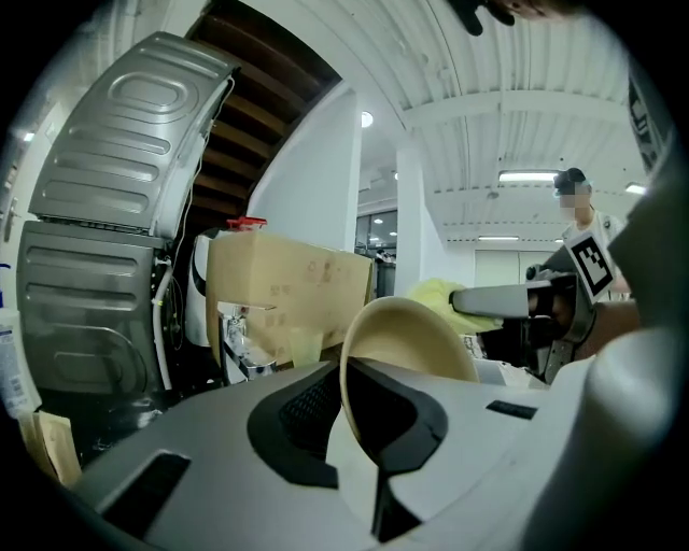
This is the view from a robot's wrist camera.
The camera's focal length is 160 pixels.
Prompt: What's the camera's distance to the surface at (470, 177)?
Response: 208.1 centimetres.

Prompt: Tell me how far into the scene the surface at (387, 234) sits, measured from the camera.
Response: 503.8 centimetres.

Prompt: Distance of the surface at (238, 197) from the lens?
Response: 149.4 centimetres.

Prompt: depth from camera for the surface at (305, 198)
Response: 114.2 centimetres.

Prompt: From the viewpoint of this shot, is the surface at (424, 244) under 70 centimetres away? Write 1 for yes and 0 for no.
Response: 0

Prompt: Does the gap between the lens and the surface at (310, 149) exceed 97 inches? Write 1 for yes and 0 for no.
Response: 0

